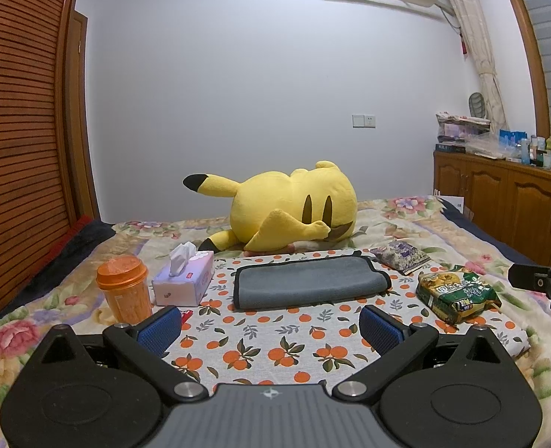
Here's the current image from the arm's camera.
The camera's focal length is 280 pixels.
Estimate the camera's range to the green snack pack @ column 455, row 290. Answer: About 40.0 centimeters
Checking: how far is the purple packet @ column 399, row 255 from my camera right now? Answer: About 59.2 centimeters
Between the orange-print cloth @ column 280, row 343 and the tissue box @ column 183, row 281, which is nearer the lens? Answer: The orange-print cloth
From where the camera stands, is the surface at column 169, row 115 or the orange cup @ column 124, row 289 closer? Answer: The orange cup @ column 124, row 289
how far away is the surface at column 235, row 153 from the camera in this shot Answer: About 177.2 centimeters
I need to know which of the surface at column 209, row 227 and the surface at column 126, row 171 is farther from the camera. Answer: The surface at column 126, row 171
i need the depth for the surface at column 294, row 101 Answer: About 170.3 centimeters
